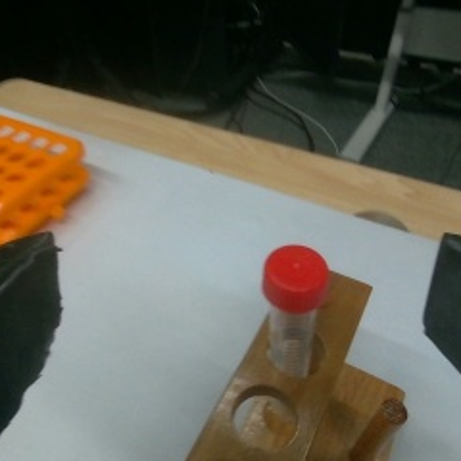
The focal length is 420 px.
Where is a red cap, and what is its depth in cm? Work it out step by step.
Location: (296, 273)
Edges: (295, 246), (295, 312)
Apparent span = 312 - 246 = 66 px
Actual span ≈ 2.1 cm
Distance from the camera = focal length · actual span / apparent span = 420 · 2.1 / 66 = 13.4 cm
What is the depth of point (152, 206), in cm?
35.8
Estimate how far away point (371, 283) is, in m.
0.29
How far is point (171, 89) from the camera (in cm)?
156.7
